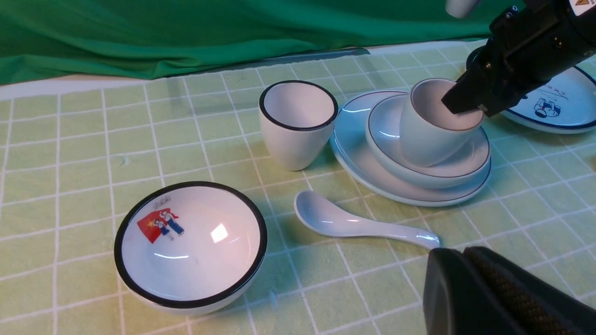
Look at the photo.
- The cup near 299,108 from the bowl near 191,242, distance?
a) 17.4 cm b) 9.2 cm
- a)
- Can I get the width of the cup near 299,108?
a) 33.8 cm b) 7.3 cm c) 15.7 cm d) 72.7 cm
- b)
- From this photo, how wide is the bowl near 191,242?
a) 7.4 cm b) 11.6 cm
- b)
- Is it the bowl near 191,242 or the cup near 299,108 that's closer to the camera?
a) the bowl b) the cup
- a)
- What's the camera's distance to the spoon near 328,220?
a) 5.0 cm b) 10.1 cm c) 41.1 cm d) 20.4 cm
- c)
